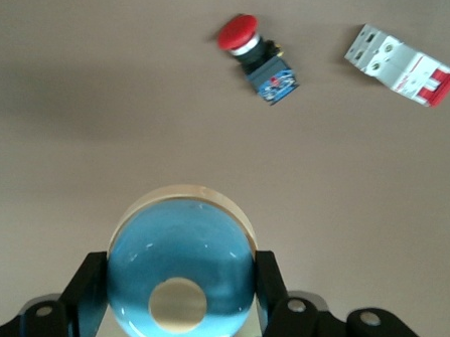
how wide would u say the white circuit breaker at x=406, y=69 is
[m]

Around 0.035 m

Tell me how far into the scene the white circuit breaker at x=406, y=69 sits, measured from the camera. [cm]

Around 31.3 cm

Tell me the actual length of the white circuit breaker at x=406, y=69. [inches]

Around 3.5 in

